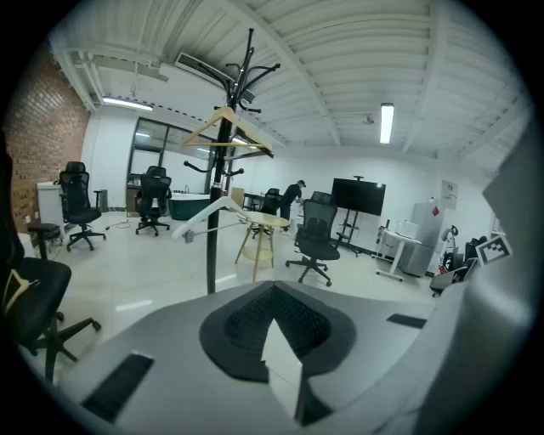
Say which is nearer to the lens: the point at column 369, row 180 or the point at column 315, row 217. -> The point at column 315, row 217
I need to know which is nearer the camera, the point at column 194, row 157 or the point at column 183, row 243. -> The point at column 183, row 243
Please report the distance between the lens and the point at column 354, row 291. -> 1.66 m
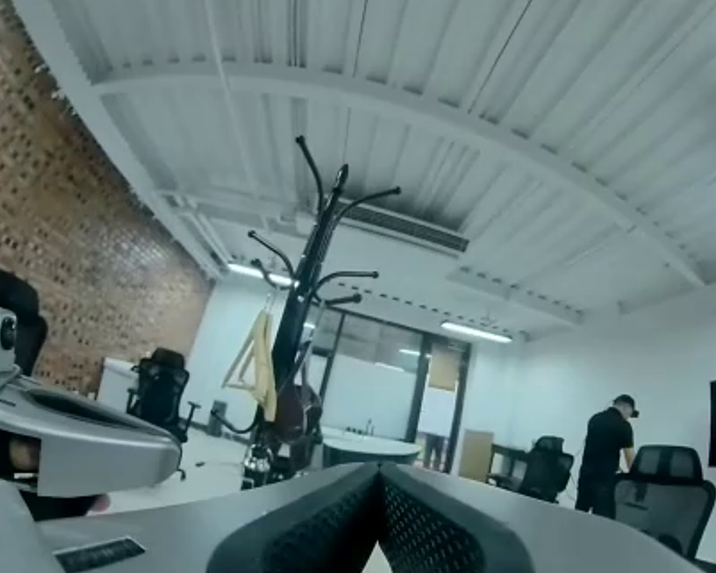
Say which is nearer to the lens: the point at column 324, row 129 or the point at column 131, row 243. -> The point at column 324, row 129
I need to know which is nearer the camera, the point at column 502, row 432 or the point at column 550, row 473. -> The point at column 550, row 473
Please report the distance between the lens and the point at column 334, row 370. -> 6.25 m
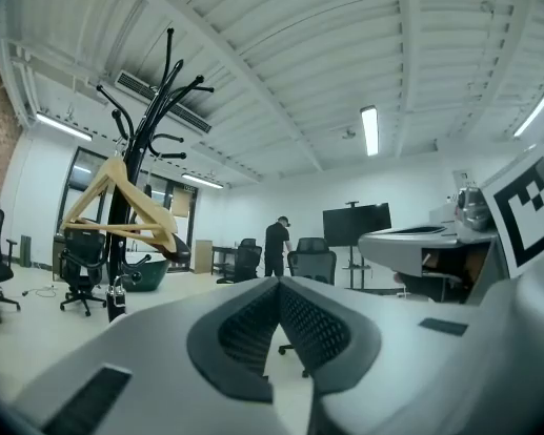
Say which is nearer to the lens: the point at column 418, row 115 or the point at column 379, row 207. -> The point at column 418, row 115
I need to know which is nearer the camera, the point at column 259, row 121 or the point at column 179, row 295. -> The point at column 259, row 121
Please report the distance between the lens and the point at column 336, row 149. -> 3.92 m
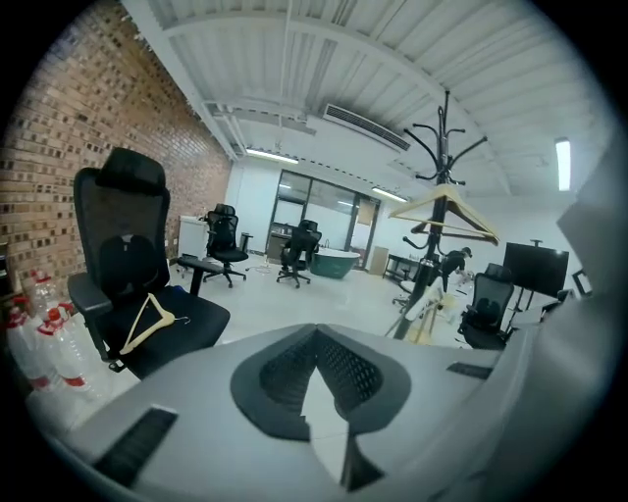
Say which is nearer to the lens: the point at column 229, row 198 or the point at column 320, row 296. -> The point at column 320, row 296
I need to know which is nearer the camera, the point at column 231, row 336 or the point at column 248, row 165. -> The point at column 231, row 336
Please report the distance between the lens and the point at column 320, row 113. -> 2.52 m
